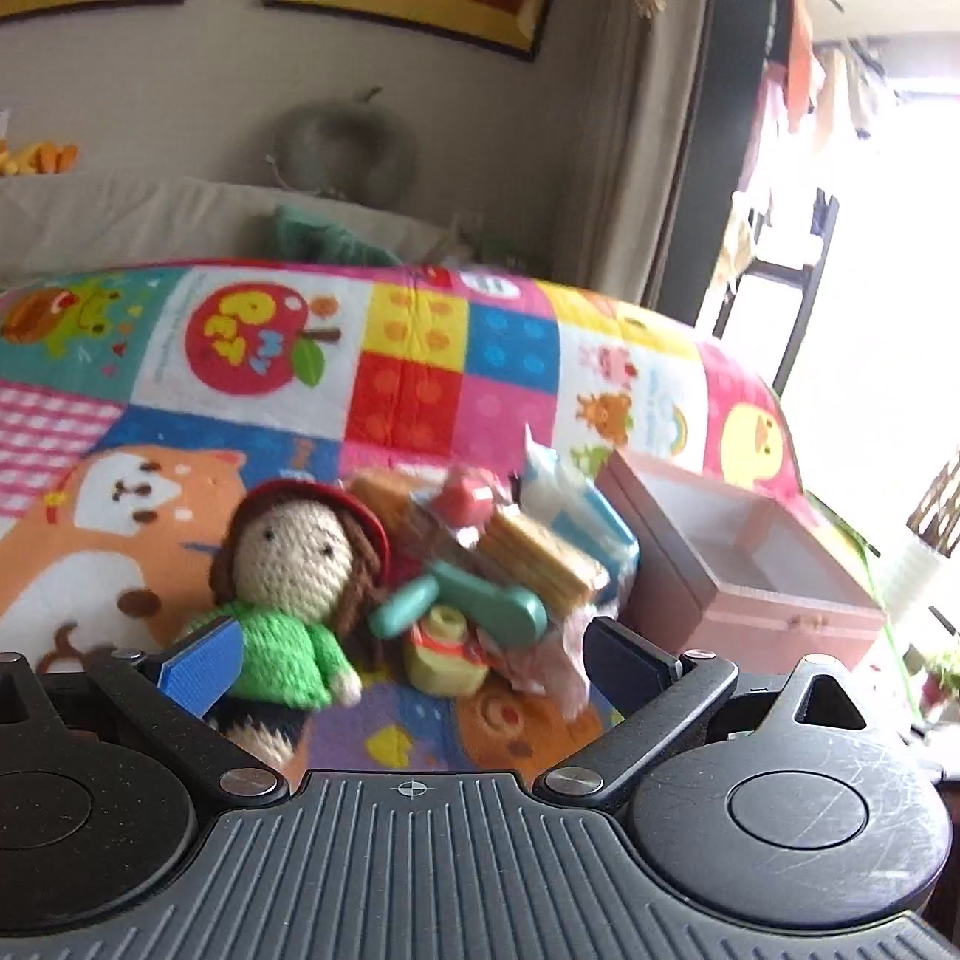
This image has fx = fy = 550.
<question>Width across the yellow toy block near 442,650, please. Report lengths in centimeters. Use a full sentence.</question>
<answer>The breadth of the yellow toy block near 442,650 is about 3.4 centimeters.</answer>
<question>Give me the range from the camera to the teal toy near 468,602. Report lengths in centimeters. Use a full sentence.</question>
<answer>From the viewpoint of this photo, the teal toy near 468,602 is 26.9 centimeters away.</answer>
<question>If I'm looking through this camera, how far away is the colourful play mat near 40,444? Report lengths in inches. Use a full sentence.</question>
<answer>From the viewpoint of this photo, the colourful play mat near 40,444 is 14.9 inches away.</answer>
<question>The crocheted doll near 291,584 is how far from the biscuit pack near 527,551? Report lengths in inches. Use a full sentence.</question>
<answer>From the biscuit pack near 527,551 to the crocheted doll near 291,584 it is 4.8 inches.</answer>
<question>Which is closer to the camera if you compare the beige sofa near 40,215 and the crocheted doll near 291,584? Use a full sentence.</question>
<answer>Between the beige sofa near 40,215 and the crocheted doll near 291,584, the one more in the foreground is the crocheted doll.</answer>
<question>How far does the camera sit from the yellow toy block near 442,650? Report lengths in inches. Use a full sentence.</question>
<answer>The distance from the camera to the yellow toy block near 442,650 is 10.1 inches.</answer>
